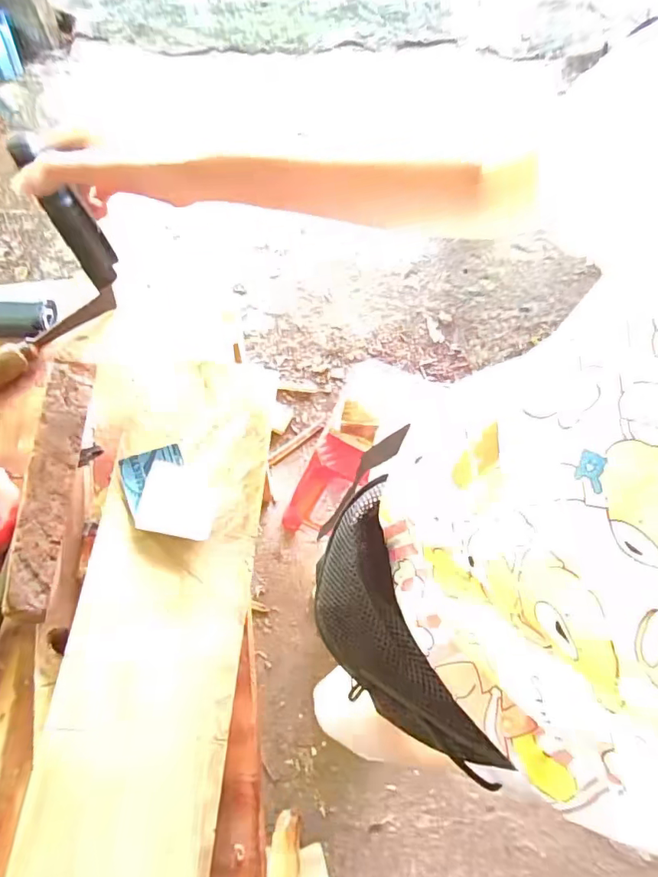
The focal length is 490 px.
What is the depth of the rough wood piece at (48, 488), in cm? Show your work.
Edges: (74, 360), (22, 616)
Real size across the view ≈ 21.5 cm
Size in the image = √((74 - 22)² + (616 - 360)²) = 261 px
Depth = focal length × real size / size in the image = 490 × 21.5 / 261 = 40.4 cm
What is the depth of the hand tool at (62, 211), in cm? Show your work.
Edges: (14, 133), (113, 282)
Real size across the view ≈ 13.0 cm
Size in the image = √((113 - 14)² + (282 - 133)²) = 179 px
Depth = focal length × real size / size in the image = 490 × 13.0 / 179 = 35.6 cm
